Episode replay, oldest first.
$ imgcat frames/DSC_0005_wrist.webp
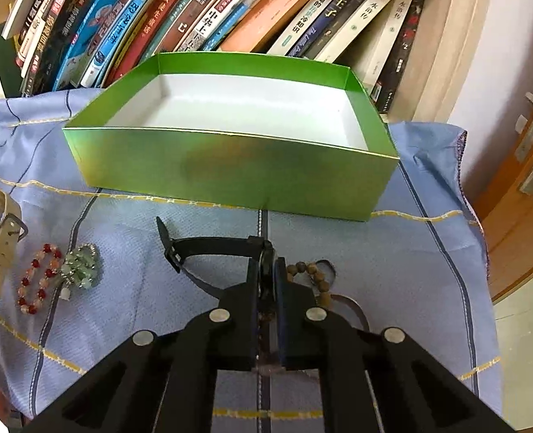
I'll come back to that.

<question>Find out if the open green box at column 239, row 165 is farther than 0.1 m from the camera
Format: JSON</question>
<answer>{"answer": true}</answer>
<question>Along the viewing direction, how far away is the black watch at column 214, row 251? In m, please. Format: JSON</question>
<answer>{"answer_m": 0.161}</answer>
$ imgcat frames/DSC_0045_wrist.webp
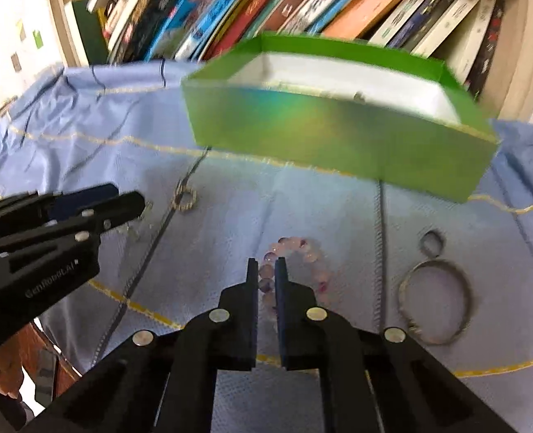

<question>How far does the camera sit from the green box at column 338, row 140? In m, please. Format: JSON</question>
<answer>{"answer_m": 0.186}</answer>
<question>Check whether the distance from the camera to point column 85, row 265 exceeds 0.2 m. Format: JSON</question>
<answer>{"answer": false}</answer>
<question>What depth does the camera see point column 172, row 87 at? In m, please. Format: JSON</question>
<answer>{"answer_m": 0.356}</answer>
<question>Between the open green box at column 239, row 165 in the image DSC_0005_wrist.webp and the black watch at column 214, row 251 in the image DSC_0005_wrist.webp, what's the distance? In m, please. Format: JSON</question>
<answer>{"answer_m": 0.062}</answer>
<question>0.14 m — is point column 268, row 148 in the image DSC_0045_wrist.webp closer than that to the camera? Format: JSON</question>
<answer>{"answer": false}</answer>
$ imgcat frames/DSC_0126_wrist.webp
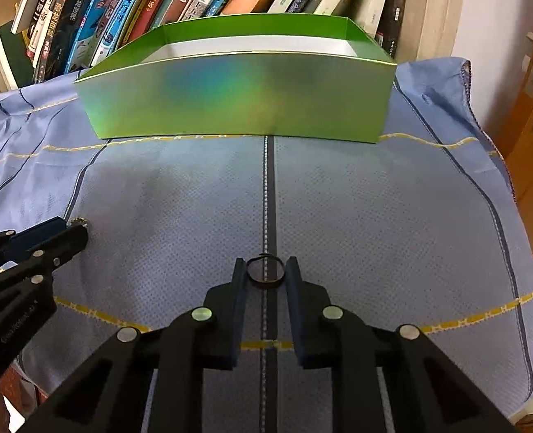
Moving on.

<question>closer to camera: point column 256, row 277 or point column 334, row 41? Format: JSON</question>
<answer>{"answer": "point column 256, row 277"}</answer>
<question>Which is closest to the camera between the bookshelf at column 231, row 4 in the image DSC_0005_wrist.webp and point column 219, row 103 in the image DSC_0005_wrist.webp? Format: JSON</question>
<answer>{"answer": "bookshelf at column 231, row 4 in the image DSC_0005_wrist.webp"}</answer>
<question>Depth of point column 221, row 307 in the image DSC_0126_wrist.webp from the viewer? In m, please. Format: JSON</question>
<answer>{"answer_m": 0.085}</answer>
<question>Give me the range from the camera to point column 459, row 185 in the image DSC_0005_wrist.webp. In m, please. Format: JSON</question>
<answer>{"answer_m": 0.205}</answer>
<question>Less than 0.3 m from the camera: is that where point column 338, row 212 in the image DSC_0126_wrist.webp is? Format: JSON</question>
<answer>{"answer": true}</answer>
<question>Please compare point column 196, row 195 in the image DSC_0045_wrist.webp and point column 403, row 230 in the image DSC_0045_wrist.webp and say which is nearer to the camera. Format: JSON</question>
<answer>{"answer": "point column 403, row 230 in the image DSC_0045_wrist.webp"}</answer>
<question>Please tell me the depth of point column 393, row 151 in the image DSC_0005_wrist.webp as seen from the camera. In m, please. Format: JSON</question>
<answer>{"answer_m": 0.163}</answer>
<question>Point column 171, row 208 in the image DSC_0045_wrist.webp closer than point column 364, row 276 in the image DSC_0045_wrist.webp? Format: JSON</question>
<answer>{"answer": false}</answer>
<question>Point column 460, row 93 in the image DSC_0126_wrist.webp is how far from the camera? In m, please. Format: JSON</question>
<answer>{"answer_m": 0.178}</answer>
